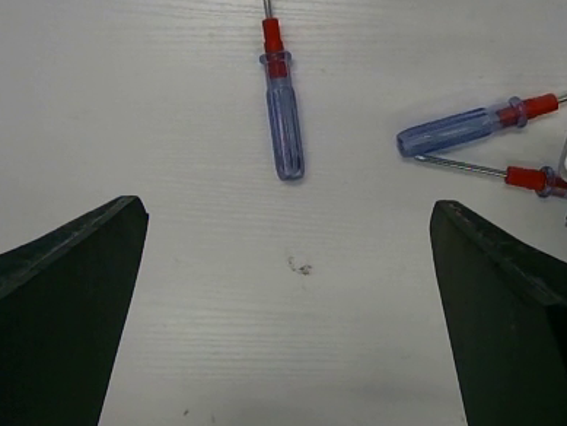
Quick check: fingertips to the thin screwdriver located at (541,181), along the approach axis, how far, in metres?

0.128 metres

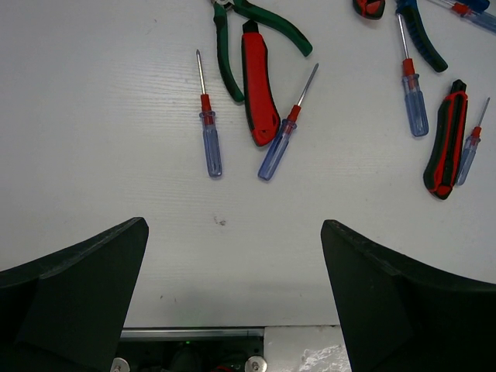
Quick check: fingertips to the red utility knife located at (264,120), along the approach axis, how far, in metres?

0.218 metres

